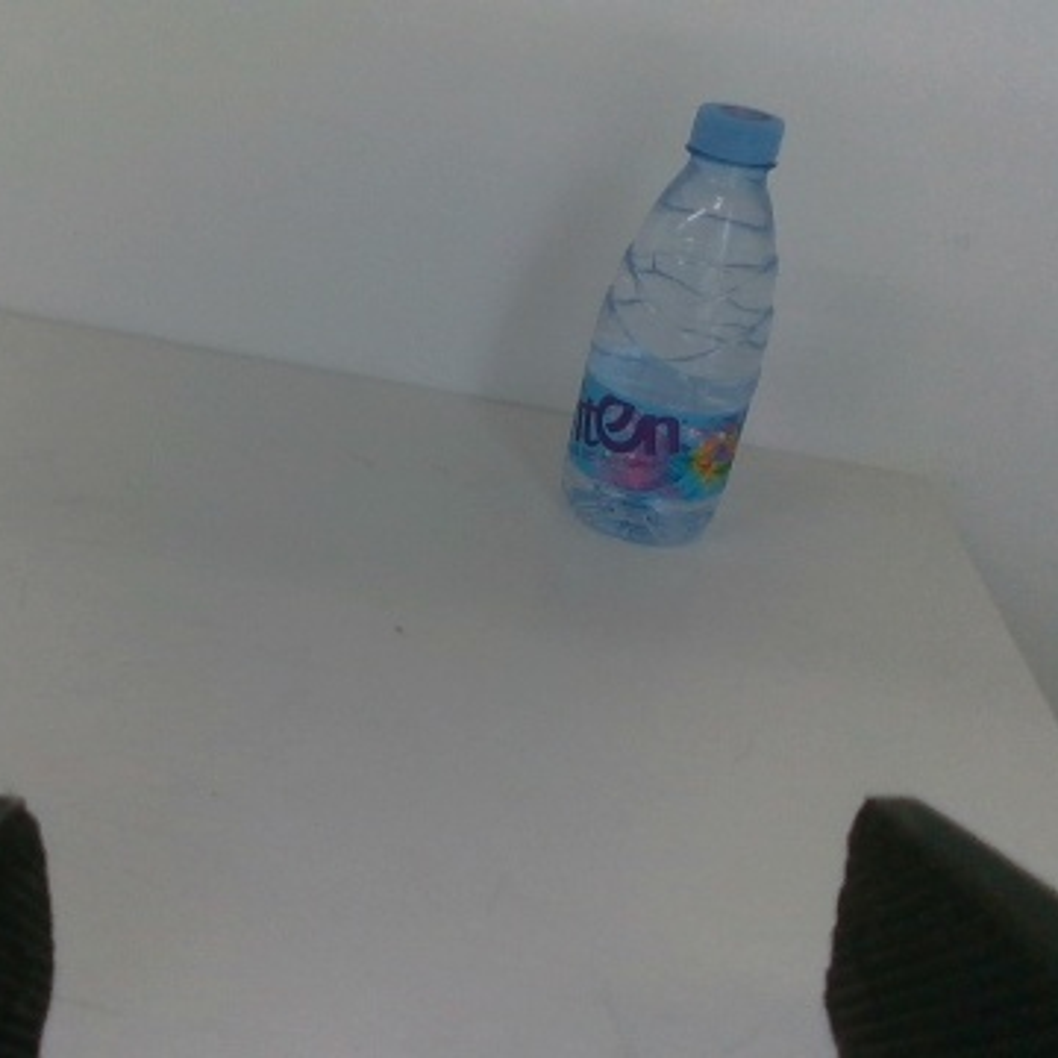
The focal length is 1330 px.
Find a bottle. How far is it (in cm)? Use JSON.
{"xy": [680, 339], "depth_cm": 50.0}
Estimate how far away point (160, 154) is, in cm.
61.6
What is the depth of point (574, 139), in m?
0.591
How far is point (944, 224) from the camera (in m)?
0.588
